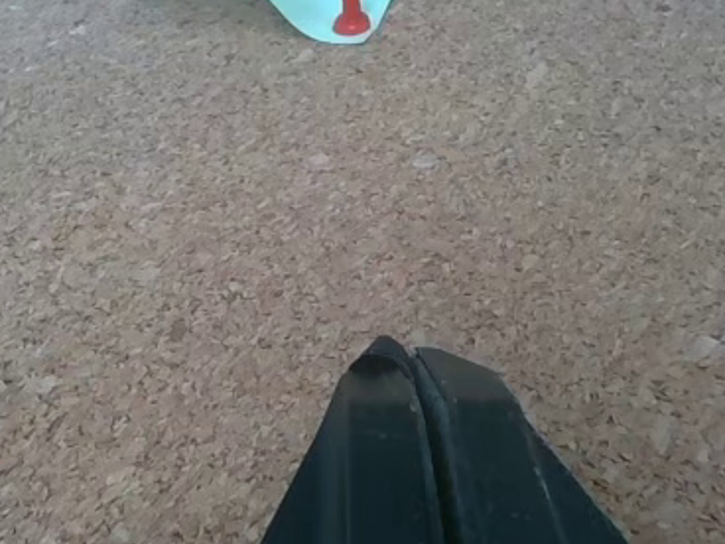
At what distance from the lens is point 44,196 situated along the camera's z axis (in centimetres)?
14.6

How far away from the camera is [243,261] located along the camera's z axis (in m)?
0.128

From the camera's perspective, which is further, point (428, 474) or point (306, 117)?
point (306, 117)

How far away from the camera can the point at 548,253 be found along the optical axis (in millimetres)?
122

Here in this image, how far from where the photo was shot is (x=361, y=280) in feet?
0.401

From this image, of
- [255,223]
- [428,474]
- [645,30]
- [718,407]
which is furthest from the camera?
[645,30]

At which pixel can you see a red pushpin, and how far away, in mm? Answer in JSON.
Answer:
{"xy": [347, 2], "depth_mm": 171}

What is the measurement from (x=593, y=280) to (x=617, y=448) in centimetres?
2.8

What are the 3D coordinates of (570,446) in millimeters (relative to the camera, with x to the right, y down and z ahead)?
(27, 23, 99)

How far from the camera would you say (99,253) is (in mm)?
133

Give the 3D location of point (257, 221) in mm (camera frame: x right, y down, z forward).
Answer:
(-18, -8, 134)

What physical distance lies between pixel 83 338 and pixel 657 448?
0.085 metres

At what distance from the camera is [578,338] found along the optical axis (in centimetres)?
11.0

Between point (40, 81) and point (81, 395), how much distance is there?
92 mm

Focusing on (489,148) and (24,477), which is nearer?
(24,477)

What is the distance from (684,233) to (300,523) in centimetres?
8.0

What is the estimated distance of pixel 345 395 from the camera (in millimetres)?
86

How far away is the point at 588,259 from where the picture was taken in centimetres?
12.0
